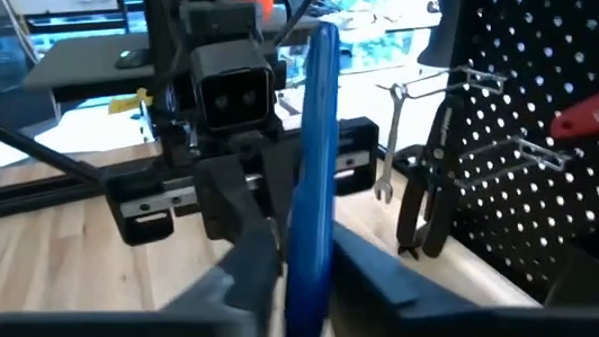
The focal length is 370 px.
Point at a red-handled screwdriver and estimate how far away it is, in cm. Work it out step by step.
Position in the image: (588, 118)
Edge pixels: (582, 102), (589, 135)
Size in the image = √((589 − 582)² + (135 − 102)²) = 34 px
Actual size ≈ 2.5 cm
Depth = focal length × actual size / size in the image = 370 × 2.5 / 34 = 27.2 cm
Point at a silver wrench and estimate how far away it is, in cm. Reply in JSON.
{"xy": [398, 90], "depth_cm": 37.5}
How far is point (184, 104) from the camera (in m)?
0.33
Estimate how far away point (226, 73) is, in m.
0.22
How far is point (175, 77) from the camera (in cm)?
31.7
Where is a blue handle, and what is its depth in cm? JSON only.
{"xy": [313, 204], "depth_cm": 8.0}
